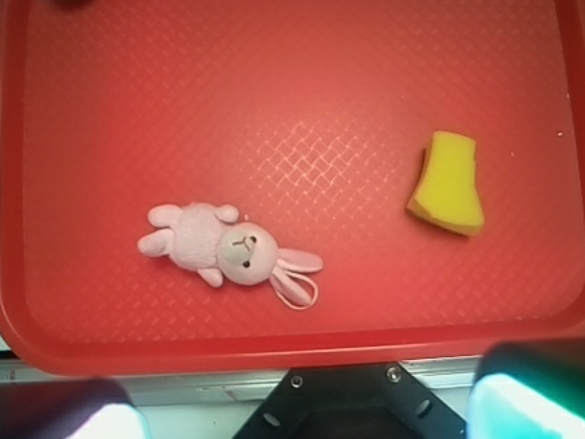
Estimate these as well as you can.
What's the distance to the yellow sponge at (447, 185) from the camera position? Measure in inches.
Answer: 11.0 inches.
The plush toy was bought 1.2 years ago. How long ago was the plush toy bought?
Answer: 1.2 years ago
Give the depth of the pink plush rabbit at (218, 242) relative to the camera. Measure in inches.
Answer: 10.9 inches.
Which is more close to camera, point (388, 14) or point (410, 400)?
Answer: Point (410, 400).
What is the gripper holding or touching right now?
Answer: The gripper isn't holding anything.
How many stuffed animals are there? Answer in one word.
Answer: One
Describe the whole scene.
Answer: A red tray with a textured surface holds a pink plush rabbit lying on its side of the tray and a yellow sponge-like piece to the right. Dark parts of the gripper can be seen along the bottom edge.
For this image, determine the depth of point (55, 68). Measure in inches.
Answer: 12.4 inches.
